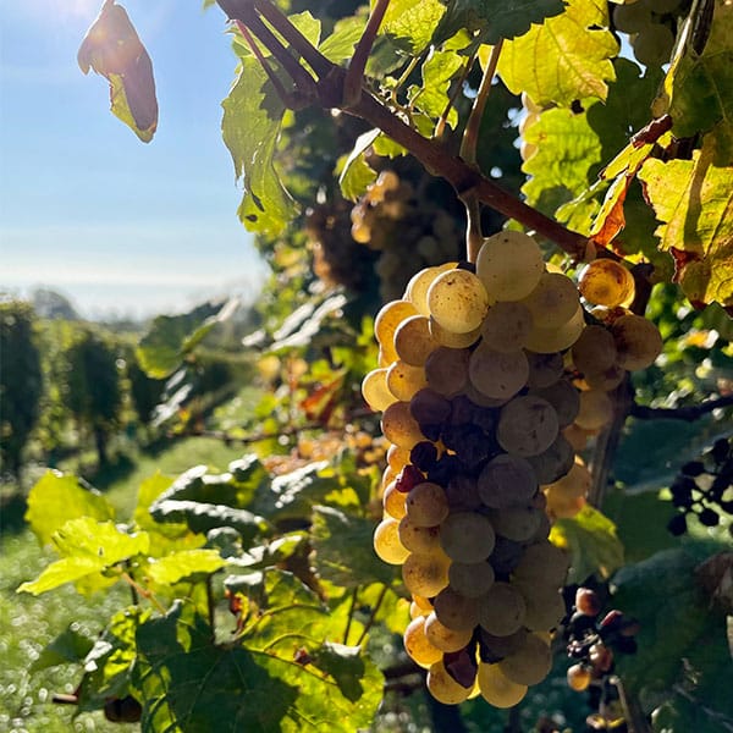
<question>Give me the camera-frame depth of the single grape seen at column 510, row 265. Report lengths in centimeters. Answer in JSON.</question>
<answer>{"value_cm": 29.2}</answer>
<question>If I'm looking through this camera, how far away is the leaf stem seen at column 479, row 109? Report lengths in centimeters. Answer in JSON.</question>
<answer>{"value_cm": 31.1}</answer>
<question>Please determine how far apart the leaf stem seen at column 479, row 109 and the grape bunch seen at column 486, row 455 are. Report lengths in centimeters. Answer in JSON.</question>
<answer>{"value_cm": 10.2}</answer>
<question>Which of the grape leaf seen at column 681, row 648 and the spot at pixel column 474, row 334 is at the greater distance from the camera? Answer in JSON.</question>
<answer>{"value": "grape leaf seen at column 681, row 648"}</answer>
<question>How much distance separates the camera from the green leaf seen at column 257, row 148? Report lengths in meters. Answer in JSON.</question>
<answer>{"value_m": 0.308}</answer>
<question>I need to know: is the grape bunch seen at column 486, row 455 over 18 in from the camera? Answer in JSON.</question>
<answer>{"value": false}</answer>
